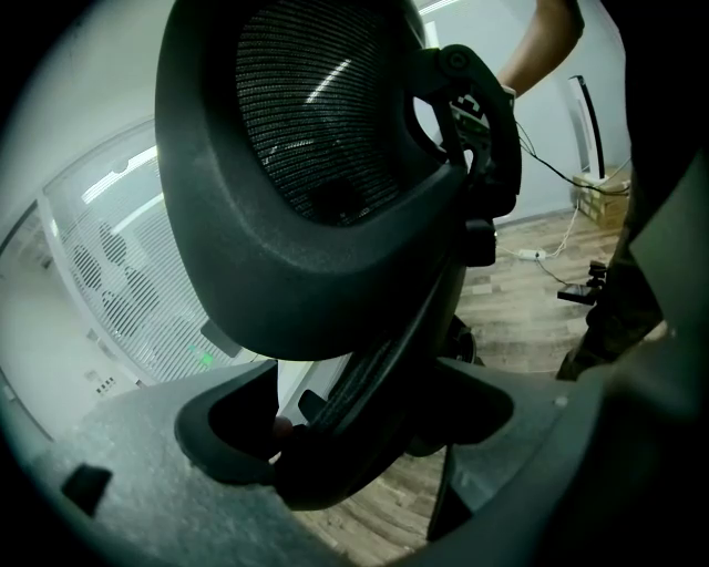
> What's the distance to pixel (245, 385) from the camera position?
47 millimeters.
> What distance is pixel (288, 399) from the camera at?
408 millimeters.
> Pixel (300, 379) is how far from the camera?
449 millimeters.
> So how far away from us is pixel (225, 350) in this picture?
744 millimeters.
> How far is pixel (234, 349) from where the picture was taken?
780 millimeters.
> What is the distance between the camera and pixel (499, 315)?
901 millimeters.
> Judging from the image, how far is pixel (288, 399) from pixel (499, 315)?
1264 millimeters.
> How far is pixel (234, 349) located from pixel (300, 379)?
613 millimeters.
